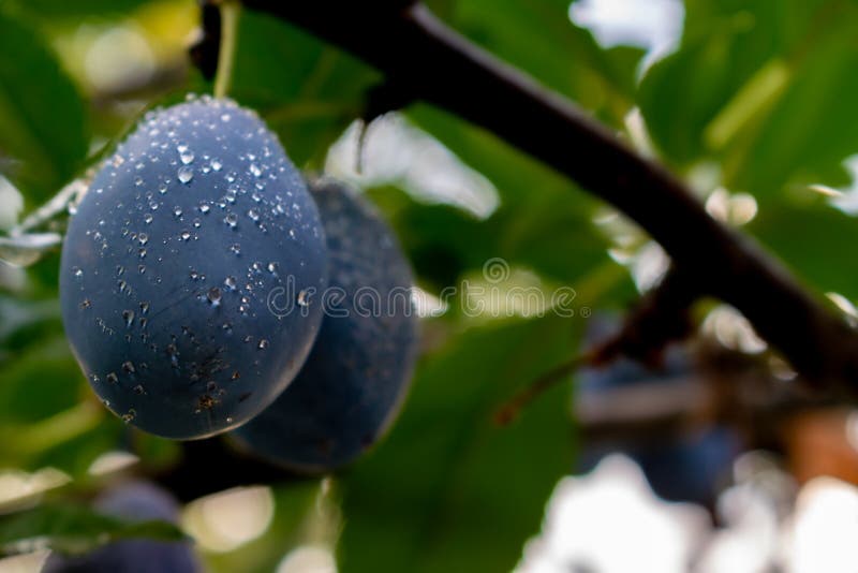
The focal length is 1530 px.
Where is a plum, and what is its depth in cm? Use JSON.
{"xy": [192, 270], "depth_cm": 18.1}
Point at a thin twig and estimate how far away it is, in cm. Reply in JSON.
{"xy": [540, 387], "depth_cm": 25.3}
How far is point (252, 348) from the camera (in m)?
0.18
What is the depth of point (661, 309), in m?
0.24
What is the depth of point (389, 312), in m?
0.22
